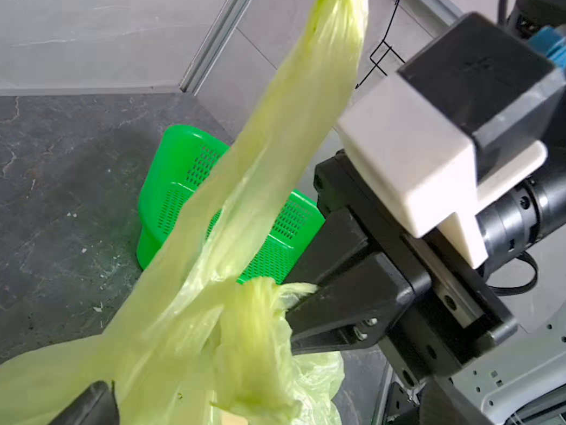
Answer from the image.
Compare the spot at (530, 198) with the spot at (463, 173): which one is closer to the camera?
spot at (463, 173)
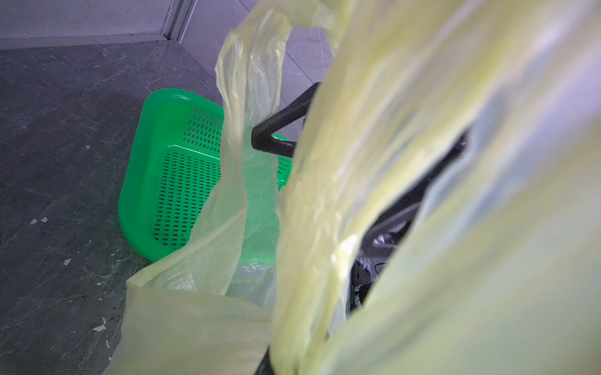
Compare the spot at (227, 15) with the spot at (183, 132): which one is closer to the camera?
spot at (183, 132)
